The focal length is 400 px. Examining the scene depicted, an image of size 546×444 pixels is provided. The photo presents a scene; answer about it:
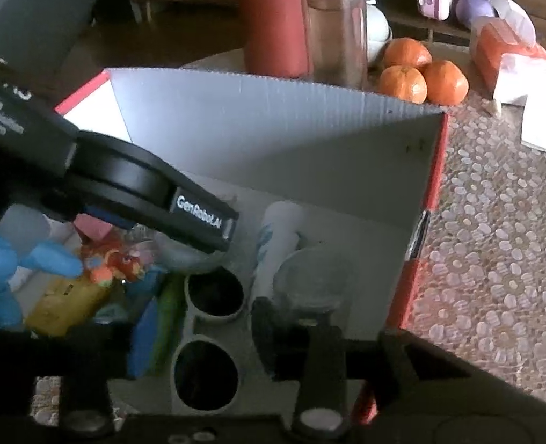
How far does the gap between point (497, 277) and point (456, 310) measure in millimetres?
47

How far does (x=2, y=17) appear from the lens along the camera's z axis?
3.13 inches

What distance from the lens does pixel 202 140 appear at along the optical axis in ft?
1.075

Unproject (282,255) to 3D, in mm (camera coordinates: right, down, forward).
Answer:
(6, 20, 247)

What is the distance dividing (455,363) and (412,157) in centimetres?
19.4

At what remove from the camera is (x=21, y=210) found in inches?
5.23

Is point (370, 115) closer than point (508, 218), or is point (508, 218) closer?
point (370, 115)

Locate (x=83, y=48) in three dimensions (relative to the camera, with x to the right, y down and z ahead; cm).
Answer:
(-111.0, -105.7, 206.0)

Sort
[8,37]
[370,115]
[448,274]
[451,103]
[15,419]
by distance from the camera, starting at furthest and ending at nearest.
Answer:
1. [451,103]
2. [448,274]
3. [370,115]
4. [8,37]
5. [15,419]

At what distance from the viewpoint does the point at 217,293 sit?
258 mm

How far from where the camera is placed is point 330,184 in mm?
299

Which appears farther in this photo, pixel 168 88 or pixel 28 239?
pixel 168 88

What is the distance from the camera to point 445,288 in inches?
10.38

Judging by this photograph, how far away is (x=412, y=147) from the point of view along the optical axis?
24.5cm

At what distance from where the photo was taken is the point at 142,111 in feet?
1.084

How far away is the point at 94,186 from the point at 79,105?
0.218m

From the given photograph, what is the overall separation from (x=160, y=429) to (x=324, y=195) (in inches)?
10.51

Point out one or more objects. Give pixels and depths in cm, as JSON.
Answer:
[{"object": "toy", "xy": [111, 267], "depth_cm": 24.8}, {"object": "pebbled tabletop", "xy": [536, 248], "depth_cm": 27.6}]
